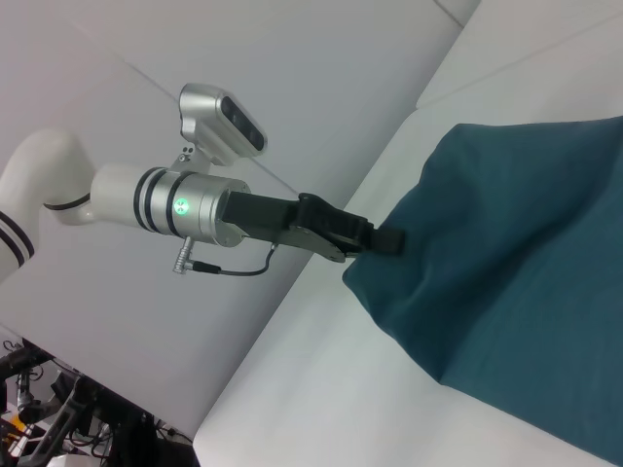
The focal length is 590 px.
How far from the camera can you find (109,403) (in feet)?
5.022

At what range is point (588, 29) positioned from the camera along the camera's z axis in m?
0.576

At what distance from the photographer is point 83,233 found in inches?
32.78

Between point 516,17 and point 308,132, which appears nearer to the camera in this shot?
point 516,17

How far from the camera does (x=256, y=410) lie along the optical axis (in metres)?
0.681

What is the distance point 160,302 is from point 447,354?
543mm

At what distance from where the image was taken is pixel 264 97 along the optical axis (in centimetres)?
92.0

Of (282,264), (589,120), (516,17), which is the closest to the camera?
(589,120)

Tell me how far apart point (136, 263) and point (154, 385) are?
17.6 cm

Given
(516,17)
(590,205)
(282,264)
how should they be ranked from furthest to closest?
(282,264)
(516,17)
(590,205)

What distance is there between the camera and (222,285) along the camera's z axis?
35.17 inches

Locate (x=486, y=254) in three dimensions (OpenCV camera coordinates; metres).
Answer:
(0.121, 0.013, 0.424)

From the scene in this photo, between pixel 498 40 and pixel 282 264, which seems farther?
pixel 282 264

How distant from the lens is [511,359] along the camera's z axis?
1.196 ft

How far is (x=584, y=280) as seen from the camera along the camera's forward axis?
0.354m

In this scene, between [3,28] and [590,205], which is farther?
[3,28]

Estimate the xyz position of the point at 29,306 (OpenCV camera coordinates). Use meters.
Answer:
(-0.388, 0.096, 0.804)

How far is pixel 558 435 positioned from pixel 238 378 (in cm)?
57.6

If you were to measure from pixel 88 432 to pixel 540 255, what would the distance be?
152.6 cm

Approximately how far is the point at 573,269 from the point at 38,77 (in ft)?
2.457

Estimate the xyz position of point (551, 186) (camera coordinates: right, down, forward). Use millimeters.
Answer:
(162, -35, 411)

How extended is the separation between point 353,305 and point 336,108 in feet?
1.409

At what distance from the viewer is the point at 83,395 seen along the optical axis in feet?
5.060
